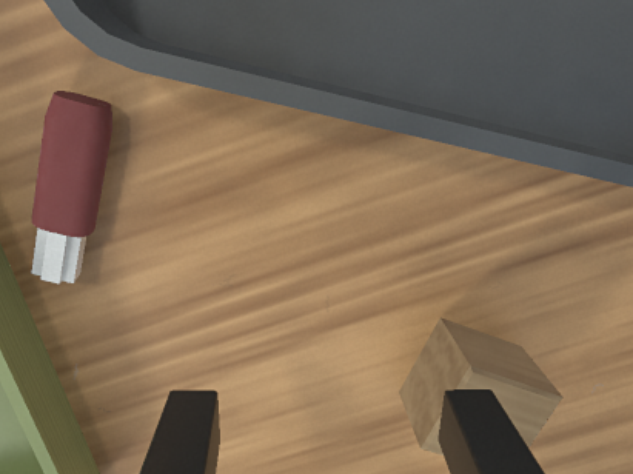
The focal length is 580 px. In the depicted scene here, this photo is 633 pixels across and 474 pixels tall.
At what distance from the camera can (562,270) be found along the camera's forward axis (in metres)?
0.18

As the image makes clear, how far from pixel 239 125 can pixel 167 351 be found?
0.07 meters

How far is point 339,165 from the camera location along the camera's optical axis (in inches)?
6.48

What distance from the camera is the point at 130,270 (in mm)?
169

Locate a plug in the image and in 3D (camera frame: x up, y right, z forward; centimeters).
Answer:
[70, 182], at (1.4, -6.3, 14.6)

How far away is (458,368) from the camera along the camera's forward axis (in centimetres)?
16.3

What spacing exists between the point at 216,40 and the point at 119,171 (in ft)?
0.15

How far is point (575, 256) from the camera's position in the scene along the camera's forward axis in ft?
0.60

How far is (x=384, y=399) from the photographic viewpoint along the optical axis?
0.19m

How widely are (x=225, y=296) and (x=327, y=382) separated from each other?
45 mm

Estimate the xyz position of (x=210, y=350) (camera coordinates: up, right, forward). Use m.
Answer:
(-0.036, -0.034, 0.181)

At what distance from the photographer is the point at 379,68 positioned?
0.15 metres

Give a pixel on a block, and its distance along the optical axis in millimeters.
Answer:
[475, 368], 158 millimeters

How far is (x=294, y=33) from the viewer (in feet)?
0.49

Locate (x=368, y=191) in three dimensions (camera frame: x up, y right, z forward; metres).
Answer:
(0.013, 0.015, 0.168)
